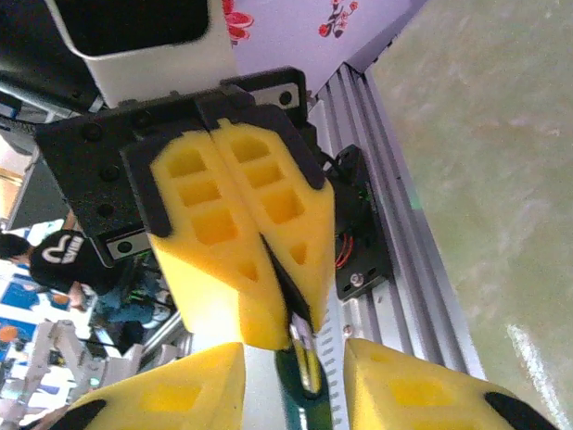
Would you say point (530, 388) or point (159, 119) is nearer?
point (159, 119)

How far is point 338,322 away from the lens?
37.6 centimetres

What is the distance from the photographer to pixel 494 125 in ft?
1.005

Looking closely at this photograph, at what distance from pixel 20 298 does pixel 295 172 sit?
4165 millimetres

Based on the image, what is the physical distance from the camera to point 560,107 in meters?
0.263

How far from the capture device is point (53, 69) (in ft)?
0.530

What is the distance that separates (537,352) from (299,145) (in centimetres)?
20.9

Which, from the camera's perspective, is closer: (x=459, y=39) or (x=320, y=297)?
(x=320, y=297)

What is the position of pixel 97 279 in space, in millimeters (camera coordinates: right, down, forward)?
(-1204, 412, 2290)

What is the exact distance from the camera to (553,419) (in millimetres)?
198

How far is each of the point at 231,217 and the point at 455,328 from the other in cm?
24.3

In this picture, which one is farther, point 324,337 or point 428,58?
point 428,58

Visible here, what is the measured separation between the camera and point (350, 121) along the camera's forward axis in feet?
1.703

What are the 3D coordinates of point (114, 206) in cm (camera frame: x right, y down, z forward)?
(-6.4, -0.3, 13.4)

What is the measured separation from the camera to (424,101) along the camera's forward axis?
15.69 inches

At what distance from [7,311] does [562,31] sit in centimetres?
418.0

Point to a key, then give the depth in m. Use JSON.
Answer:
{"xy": [303, 349], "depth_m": 0.080}

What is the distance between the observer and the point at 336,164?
0.469 meters
